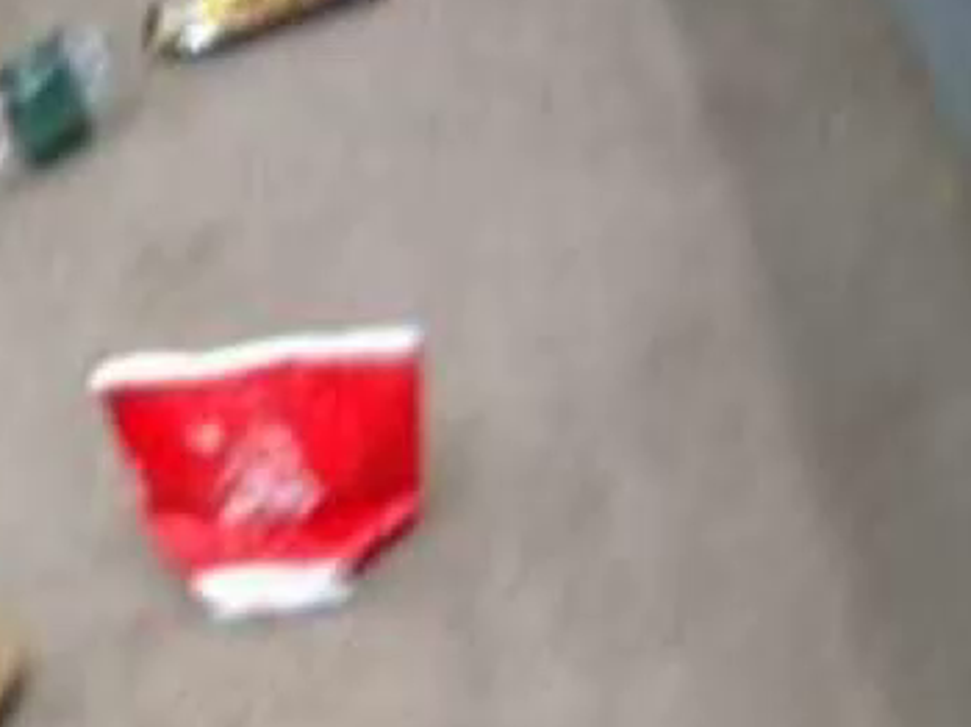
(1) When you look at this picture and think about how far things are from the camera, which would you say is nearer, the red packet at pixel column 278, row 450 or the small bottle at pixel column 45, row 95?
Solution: The red packet.
